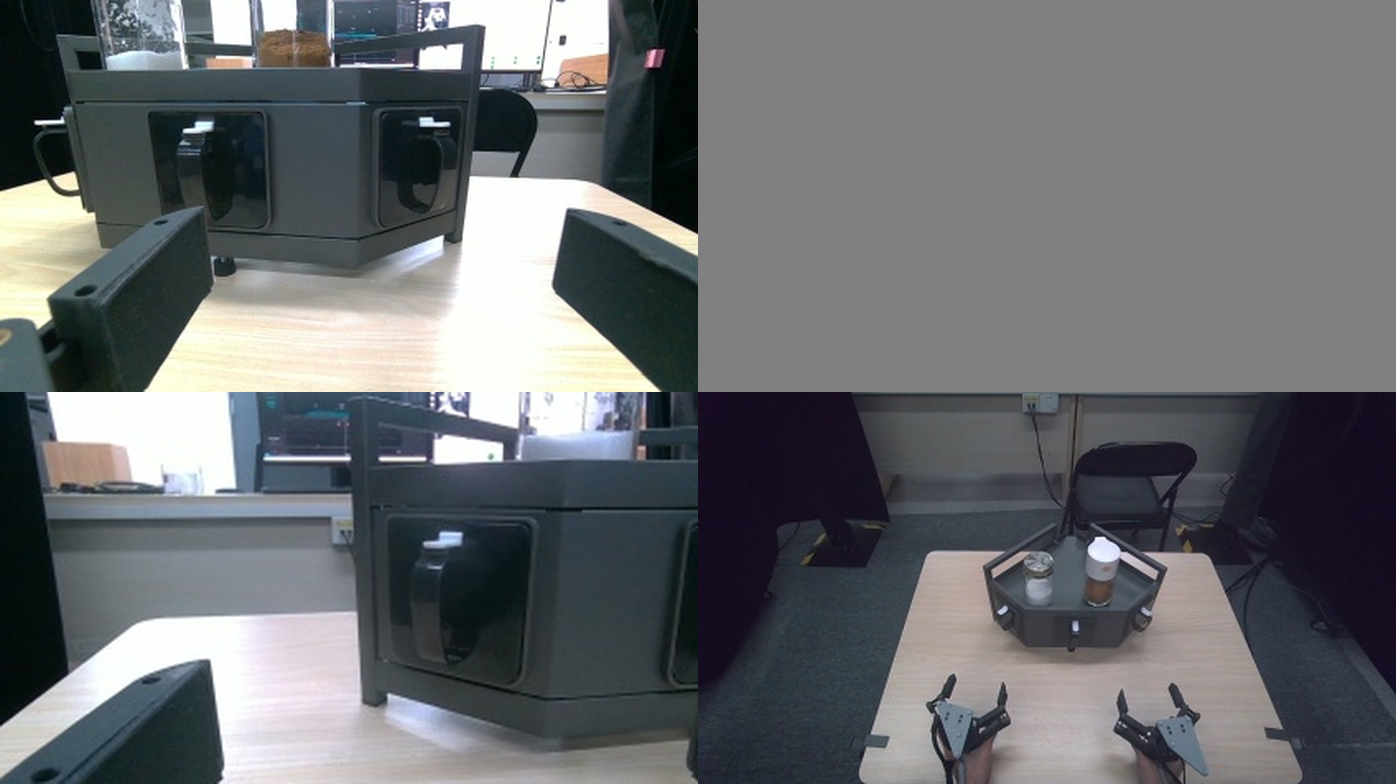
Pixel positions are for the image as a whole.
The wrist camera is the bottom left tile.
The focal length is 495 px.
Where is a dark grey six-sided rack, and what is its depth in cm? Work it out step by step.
Location: (617, 599)
Edge pixels: (593, 736), (628, 462)
Apparent size = sqrt((628 - 593)**2 + (736 - 462)**2) = 276 px
True size ~ 12.4 cm
Depth = focal length * true size / apparent size = 495 * 12.4 / 276 = 22.2 cm
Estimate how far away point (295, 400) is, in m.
1.741
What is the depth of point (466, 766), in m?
0.235
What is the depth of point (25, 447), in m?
1.031
